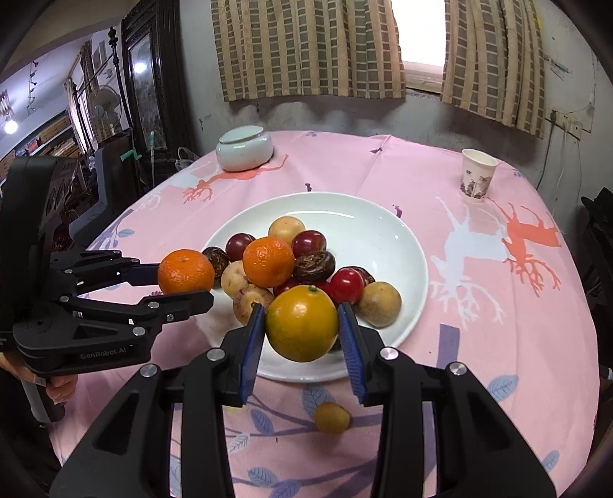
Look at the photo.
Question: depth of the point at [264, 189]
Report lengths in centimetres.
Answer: Close to 42.2 centimetres.

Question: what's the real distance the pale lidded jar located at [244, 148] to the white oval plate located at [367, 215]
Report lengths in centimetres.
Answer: It comes to 32.8 centimetres.

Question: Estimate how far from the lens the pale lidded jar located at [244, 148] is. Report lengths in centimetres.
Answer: Close to 47.4 centimetres.

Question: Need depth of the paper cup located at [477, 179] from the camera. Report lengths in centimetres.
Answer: Its depth is about 31.1 centimetres.

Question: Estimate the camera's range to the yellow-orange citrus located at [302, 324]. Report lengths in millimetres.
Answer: Its depth is about 104 millimetres.

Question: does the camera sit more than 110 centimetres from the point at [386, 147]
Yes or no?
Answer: No

